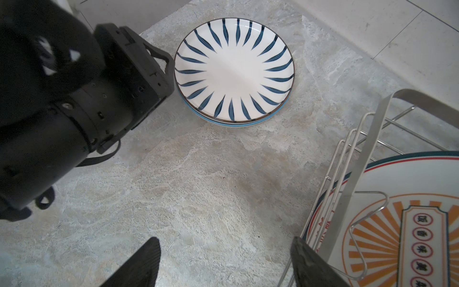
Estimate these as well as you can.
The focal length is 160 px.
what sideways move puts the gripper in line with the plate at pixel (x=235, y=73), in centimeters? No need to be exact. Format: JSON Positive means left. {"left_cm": -3}
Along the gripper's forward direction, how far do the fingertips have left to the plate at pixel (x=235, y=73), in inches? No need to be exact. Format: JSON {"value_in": 10}
